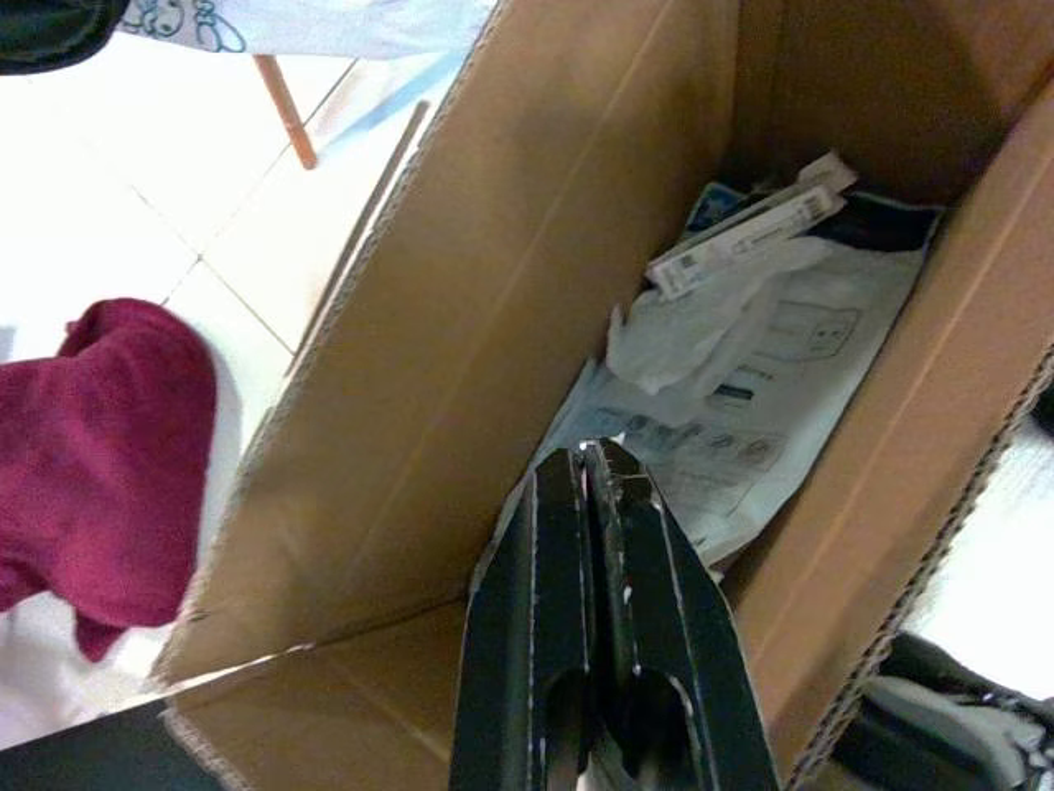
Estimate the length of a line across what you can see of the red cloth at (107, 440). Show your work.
Physical size ≈ 41.0 cm
Opposite edges: (107, 302), (107, 650)
Size in pixels = 650 - 302 = 348 px
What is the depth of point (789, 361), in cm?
45.7
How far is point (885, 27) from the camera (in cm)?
35.1
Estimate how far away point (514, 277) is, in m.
0.326
